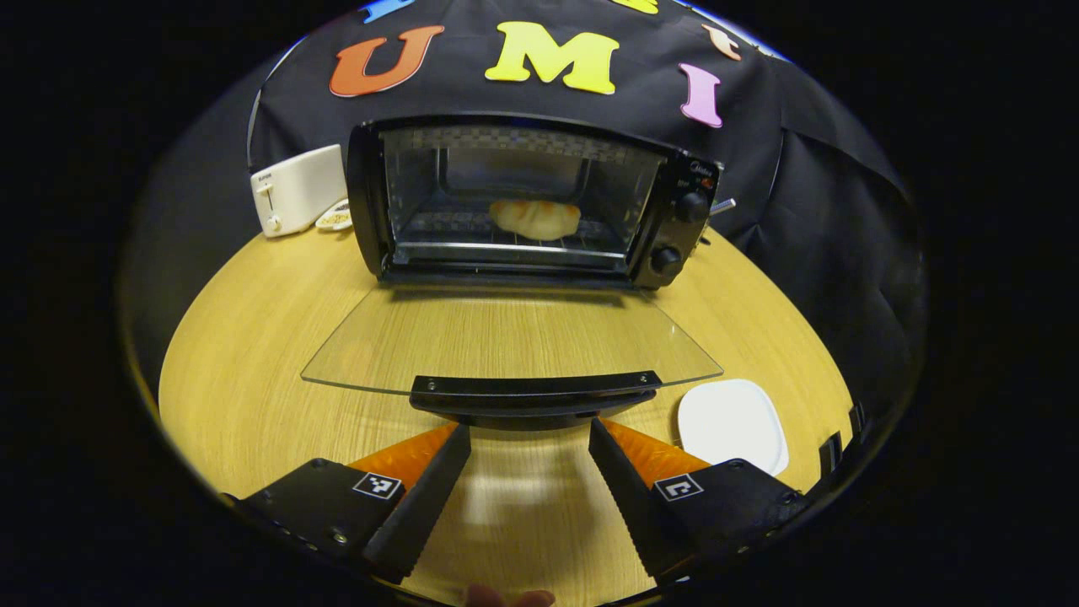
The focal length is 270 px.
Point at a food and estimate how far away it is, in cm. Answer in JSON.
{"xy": [535, 217], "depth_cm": 23.1}
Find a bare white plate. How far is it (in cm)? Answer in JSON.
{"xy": [732, 421], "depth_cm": 15.4}
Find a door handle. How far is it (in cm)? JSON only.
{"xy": [533, 394], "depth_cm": 11.8}
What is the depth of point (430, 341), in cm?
19.5
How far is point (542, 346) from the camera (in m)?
0.205
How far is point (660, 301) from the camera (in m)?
0.266
